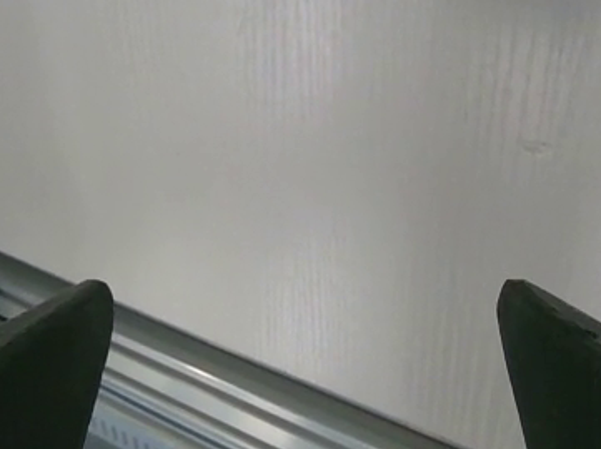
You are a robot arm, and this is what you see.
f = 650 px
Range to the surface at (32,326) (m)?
~0.110 m
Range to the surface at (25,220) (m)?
~0.437 m
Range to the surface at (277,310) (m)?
~0.353 m
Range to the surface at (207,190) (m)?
~0.334 m
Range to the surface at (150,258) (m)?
~0.388 m
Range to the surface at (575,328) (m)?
~0.110 m
